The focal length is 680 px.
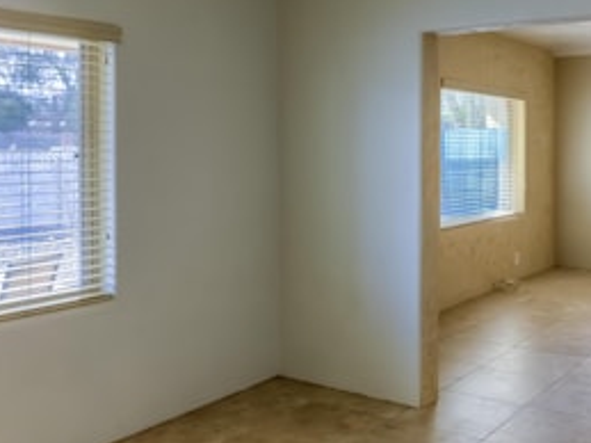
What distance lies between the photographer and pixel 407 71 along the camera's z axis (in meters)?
3.64

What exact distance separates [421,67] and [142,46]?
1.43m

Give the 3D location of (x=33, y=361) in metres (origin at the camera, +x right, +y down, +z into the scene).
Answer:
(-1.10, 0.59, 3.32)

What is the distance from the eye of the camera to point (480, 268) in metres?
6.39

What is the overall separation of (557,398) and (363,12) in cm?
246

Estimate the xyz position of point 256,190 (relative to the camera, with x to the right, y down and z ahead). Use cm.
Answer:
(-21, -20, 419)

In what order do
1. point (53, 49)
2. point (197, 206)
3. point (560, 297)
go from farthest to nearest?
point (560, 297) → point (197, 206) → point (53, 49)

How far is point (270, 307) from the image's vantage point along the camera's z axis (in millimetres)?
4366

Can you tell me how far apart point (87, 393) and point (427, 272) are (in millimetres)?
1762

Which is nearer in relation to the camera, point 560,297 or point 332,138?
point 332,138

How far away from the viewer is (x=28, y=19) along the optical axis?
3121mm

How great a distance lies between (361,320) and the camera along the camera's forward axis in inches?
158

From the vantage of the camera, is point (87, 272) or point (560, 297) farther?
point (560, 297)

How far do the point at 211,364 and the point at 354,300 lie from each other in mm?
862

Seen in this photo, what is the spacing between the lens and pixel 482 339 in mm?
5059

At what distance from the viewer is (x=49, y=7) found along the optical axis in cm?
319

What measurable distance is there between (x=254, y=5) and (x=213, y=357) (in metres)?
2.04

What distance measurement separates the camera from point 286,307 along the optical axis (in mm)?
4392

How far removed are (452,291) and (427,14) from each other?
316 cm

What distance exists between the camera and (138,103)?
355 centimetres

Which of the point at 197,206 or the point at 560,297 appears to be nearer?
the point at 197,206

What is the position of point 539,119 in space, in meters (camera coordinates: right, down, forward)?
(2.73, -1.13, 7.20)

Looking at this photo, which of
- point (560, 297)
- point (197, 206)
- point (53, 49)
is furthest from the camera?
point (560, 297)
